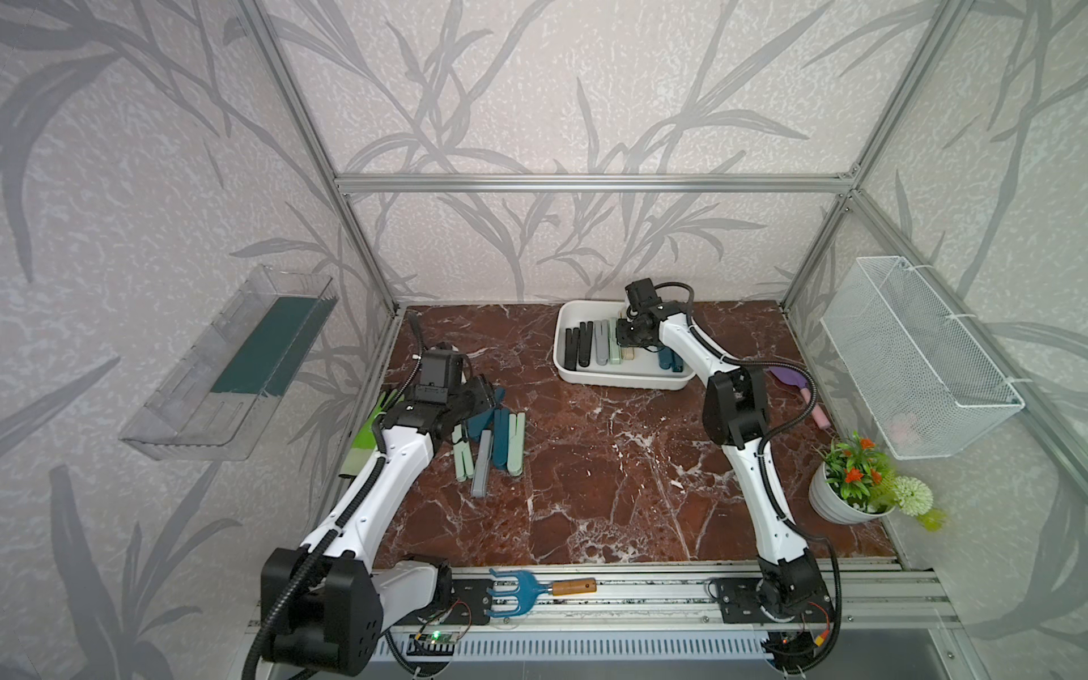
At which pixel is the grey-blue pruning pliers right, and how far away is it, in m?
(602, 330), 1.137 m
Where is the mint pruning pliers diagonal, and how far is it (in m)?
(615, 353), 1.078 m
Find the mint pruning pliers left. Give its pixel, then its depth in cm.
(464, 470), 88.8 cm
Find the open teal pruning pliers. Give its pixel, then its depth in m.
(498, 418), 0.968 m
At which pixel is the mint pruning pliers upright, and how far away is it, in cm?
(517, 424), 95.7 cm
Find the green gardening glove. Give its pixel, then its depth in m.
(363, 451), 0.928 m
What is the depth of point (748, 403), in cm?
69.6
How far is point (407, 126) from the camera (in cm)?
87.9
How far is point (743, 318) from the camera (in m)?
1.20
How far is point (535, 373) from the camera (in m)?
1.08
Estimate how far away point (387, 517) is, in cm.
48.3
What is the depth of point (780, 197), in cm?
102.2
